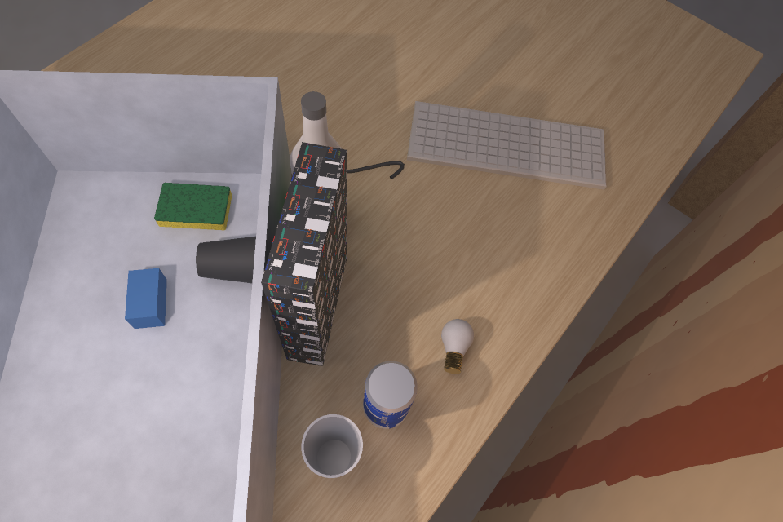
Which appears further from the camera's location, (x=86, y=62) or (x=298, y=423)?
(x=86, y=62)

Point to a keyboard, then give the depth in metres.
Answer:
(507, 145), 1.026 metres

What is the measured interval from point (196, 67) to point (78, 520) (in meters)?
0.784

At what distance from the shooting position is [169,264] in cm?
89.3

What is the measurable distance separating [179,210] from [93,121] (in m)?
0.177

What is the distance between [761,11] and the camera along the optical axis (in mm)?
2446

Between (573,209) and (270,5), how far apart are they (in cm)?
73.4

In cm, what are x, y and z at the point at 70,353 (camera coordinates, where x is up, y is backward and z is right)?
(-13.4, -82.1, -46.4)

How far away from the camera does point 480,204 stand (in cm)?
98.7

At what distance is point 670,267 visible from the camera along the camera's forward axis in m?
1.444

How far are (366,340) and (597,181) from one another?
0.503 m

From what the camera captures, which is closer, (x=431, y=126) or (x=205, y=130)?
(x=205, y=130)

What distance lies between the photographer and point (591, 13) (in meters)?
1.222

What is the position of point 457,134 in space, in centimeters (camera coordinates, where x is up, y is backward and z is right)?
(23.1, -103.4, 12.1)

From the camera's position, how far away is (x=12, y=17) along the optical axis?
2128 millimetres

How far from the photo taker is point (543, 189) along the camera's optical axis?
101.0cm

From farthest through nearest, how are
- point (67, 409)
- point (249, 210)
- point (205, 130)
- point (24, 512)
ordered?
point (249, 210)
point (205, 130)
point (67, 409)
point (24, 512)

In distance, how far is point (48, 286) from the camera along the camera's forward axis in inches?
33.97
